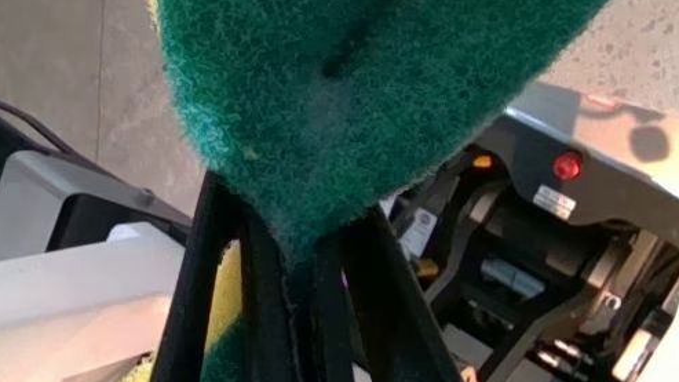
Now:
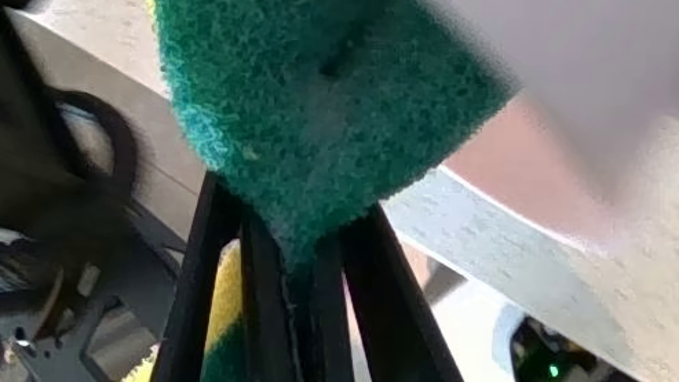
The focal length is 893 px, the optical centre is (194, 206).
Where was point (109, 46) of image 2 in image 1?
out of view
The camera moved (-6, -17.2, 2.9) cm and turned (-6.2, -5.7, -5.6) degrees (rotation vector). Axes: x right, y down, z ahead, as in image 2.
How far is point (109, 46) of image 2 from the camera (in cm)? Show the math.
Match in image 1: out of view, so can't triangulate
Depth by eye ≈ 50.1 cm
